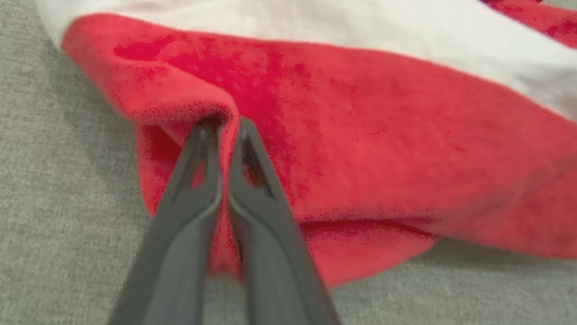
> Depth reading at point (371,308)? Give it in centimetres. Answer in JSON.
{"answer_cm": 14.4}
> For this image, determine the depth of point (516,317). Give it in centimetres. Answer in JSON.
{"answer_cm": 16.2}
> What is the distance between the camera and point (92,217)? Give it in centimetres. Answer in JSON.
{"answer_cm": 12.4}
